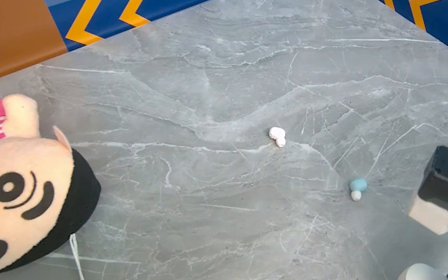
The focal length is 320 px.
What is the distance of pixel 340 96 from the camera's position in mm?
467

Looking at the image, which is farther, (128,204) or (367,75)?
(367,75)

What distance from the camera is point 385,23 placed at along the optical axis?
0.573 metres

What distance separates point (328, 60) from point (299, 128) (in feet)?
0.501

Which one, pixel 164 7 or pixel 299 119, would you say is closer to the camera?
pixel 299 119

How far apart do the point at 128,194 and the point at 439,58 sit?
0.542 m

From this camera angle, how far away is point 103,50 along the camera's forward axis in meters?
0.527

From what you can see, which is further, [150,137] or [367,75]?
[367,75]

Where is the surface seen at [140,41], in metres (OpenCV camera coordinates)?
(-0.126, -0.146, 0.541)

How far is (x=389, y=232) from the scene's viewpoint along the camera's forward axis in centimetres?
34.5

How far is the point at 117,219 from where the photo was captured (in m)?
0.373

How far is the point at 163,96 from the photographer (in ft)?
1.544

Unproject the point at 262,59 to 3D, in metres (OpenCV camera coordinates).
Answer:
(0.065, -0.121, 0.514)

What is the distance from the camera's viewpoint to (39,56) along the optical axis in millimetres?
536

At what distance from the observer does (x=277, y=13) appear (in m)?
0.588

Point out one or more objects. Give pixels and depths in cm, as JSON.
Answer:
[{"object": "cream plush toy", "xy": [7, 195], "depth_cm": 29.2}]

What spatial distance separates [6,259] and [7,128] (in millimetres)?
117

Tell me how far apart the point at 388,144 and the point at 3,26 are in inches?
21.13
